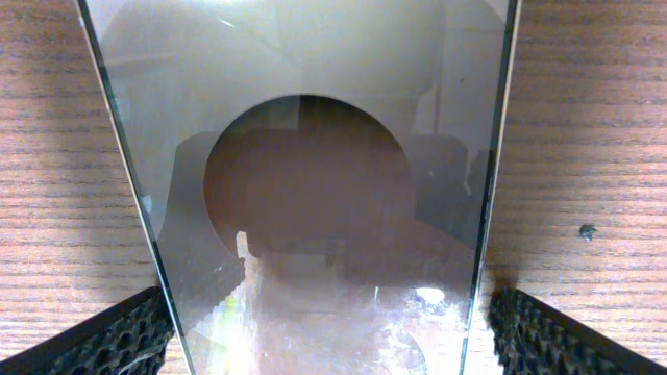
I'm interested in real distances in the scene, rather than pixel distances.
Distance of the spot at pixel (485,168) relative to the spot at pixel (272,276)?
approximately 0.054 m

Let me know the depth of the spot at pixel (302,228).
approximately 0.076 m

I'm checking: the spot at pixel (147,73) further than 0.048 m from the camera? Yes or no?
yes

